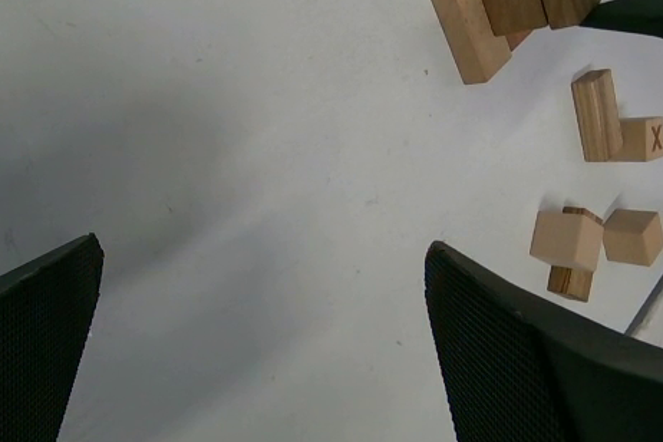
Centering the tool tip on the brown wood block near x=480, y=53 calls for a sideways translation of 0.110 m to the right.
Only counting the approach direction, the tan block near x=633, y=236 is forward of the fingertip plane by 0.148 m.
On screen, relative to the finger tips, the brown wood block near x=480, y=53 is higher.
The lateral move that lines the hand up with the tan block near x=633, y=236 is 0.257 m to the right.
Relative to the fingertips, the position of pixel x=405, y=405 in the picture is lower.
